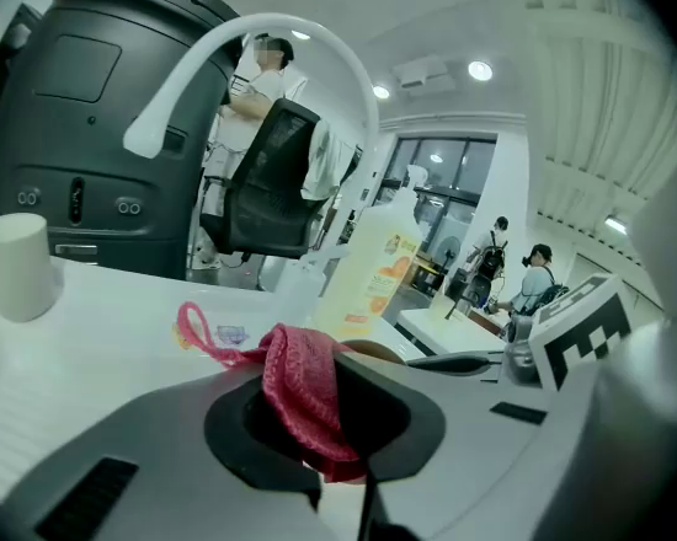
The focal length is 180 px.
(1) Please identify which of the surface at column 296, row 151 and the surface at column 299, row 339 is nearest the camera.
Solution: surface at column 299, row 339
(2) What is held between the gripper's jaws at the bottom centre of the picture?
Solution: a red cloth
(3) Is distance camera to the surface at column 165, row 262 smaller than 80 centimeters?
Solution: yes
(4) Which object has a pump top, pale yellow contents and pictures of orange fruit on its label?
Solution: a pump bottle
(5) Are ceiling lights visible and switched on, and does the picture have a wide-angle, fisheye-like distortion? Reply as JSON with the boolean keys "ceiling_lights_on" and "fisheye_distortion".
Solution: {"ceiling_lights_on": true, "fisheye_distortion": true}
(6) Checking: how far is the cloth near column 307, row 387 from my camera right now? Give it in centimetres.
Solution: 7.7
